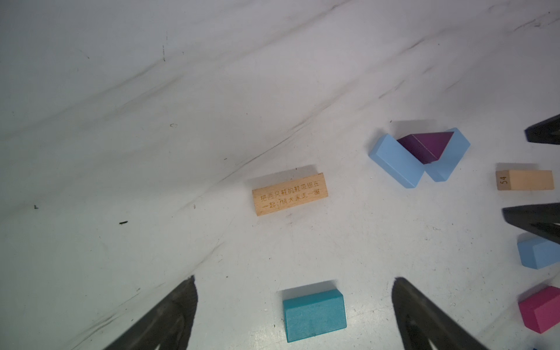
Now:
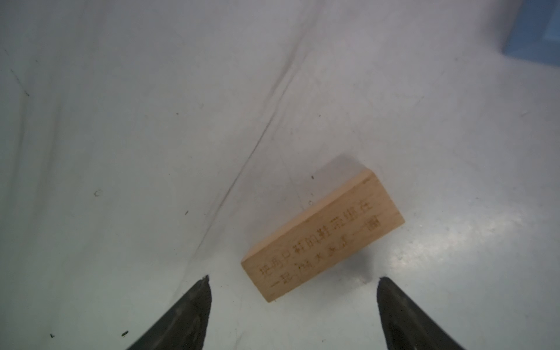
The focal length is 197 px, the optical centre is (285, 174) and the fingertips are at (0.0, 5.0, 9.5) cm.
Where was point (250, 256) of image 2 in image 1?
[258, 188]
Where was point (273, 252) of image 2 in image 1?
[271, 190]
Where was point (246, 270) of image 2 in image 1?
[253, 195]
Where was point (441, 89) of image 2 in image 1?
[349, 158]
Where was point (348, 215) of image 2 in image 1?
[309, 185]
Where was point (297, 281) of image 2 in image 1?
[277, 208]
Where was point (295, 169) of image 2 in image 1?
[290, 162]
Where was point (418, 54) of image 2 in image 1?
[345, 143]
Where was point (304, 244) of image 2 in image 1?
[286, 191]
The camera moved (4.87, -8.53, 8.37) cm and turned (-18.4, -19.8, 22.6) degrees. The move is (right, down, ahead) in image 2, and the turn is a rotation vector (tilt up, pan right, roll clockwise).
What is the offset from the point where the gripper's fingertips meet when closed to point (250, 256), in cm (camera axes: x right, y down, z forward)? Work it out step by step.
In image 1: (258, 188)
Lens distortion: small
Without the rotation = (258, 188) rotated by (18.4, 19.8, -22.6) degrees = (321, 120)
Shift in y = 120 - 256 = -136 px
Pixels from centre = 120 - 174 = -54 px
Depth = (focal length · move down - pixels from centre · move ahead) / shift = (197 · (-8.53) - (-54) · 8.37) / (-136) = (-1680.41 - (-451.98)) / (-136) = -1228.43 / (-136) = 9.0 cm
Right of the camera ≈ -1.6 cm
Down from the camera ≈ 3.5 cm
Offset = (right, down, depth) - fingertips = (-1.6, 3.5, 9.0) - (0.0, 5.0, 9.5) = (-1.6, -1.5, -0.5) cm
Is that point where the fingertips would close? maybe
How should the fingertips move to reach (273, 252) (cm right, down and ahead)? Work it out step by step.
In image 1: (271, 190)
Lens distortion: small
Without the rotation = (271, 190) rotated by (18.4, 19.8, -22.6) degrees = (334, 117)
Shift in y = 117 - 252 = -135 px
Pixels from centre = 117 - 174 = -57 px
Depth = (focal length · move down - pixels from centre · move ahead) / shift = (197 · (-8.53) - (-57) · 8.37) / (-135) = (-1680.41 - (-477.09)) / (-135) = -1203.32 / (-135) = 8.9 cm
Right of the camera ≈ -0.5 cm
Down from the camera ≈ 3.3 cm
Offset = (right, down, depth) - fingertips = (-0.5, 3.3, 8.9) - (0.0, 5.0, 9.5) = (-0.5, -1.7, -0.6) cm
Is that point where the fingertips would close? no
